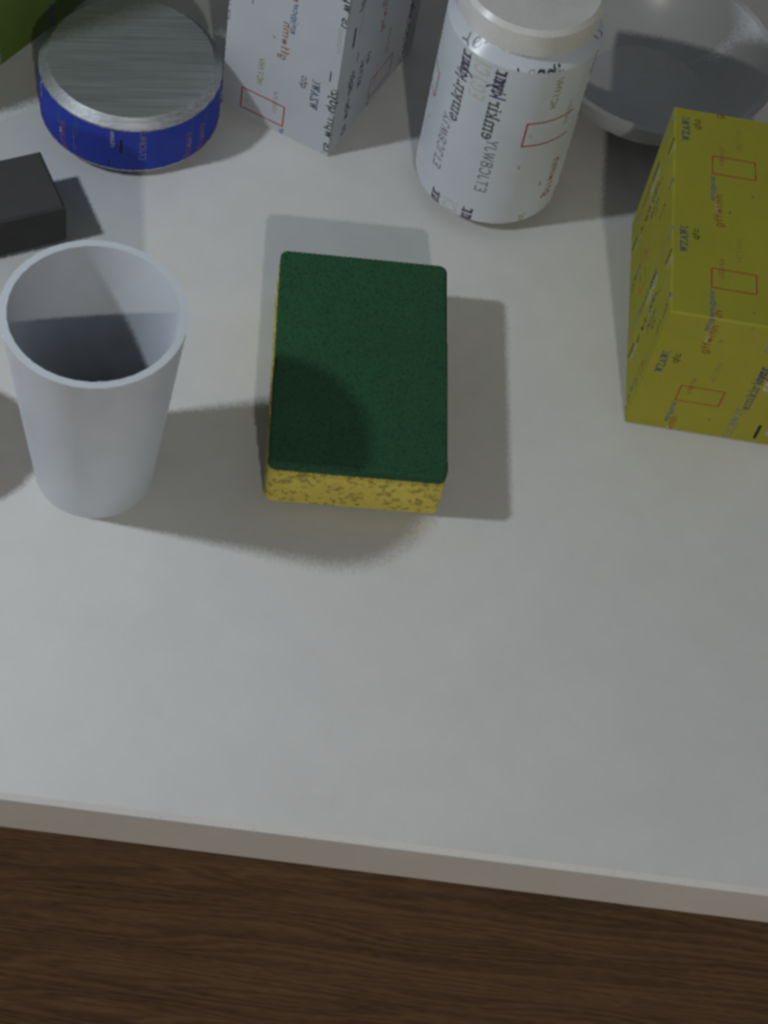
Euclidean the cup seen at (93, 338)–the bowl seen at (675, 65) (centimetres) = 37.0
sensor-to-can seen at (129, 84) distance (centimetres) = 84.6
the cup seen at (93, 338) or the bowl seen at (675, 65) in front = cup
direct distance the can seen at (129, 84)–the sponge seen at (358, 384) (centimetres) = 19.0
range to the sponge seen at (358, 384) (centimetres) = 77.7
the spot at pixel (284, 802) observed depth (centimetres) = 70.4
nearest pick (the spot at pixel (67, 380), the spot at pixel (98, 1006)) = spot at pixel (67, 380)
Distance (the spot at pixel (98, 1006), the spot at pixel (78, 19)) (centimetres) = 73.1
